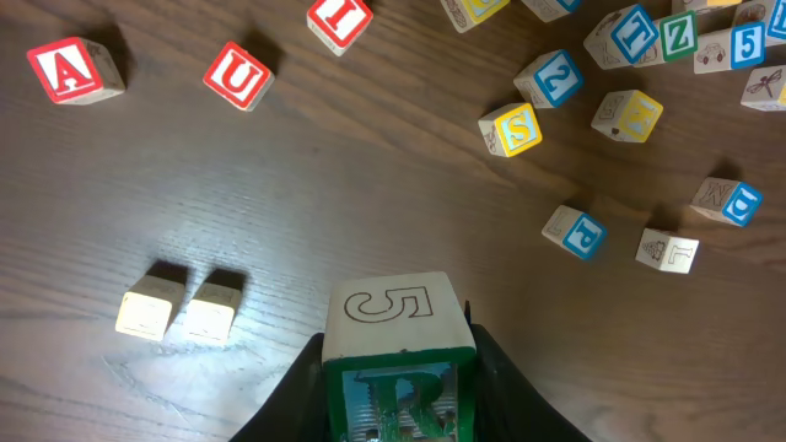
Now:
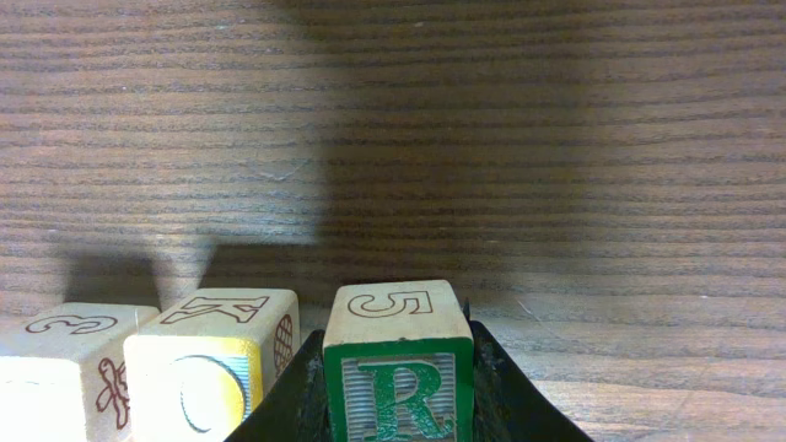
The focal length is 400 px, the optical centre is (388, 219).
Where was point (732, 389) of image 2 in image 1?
hidden
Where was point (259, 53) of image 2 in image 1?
[252, 213]
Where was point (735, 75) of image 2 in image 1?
[397, 262]
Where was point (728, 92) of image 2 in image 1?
[395, 267]
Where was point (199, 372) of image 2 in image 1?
[211, 316]
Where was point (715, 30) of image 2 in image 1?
[395, 248]
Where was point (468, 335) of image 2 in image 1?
on the gripper
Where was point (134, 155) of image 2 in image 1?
[193, 232]
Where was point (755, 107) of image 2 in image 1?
[401, 273]
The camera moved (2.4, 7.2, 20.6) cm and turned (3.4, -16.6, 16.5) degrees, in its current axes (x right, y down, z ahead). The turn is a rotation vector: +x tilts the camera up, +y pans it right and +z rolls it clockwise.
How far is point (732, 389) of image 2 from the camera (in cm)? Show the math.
Match in image 1: hidden, so can't triangulate
Depth ≈ 10.9 cm
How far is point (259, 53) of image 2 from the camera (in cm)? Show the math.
Match in image 1: (252, 213)
Lens distortion: small
With the camera's turn undone = (252, 213) rotated by (-3.4, 16.6, -16.5) degrees = (378, 257)
Parallax in y = 257 - 53 = 204 px
Pixels from centre = 257 - 219 = 38 px
Depth = (focal length × move down - pixels from centre × move ahead) / parallax = (400 × 7.2 - 38 × 20.6) / 204 = (2880 - 782.8) / 204 = 2097.2 / 204 = 10.3 cm
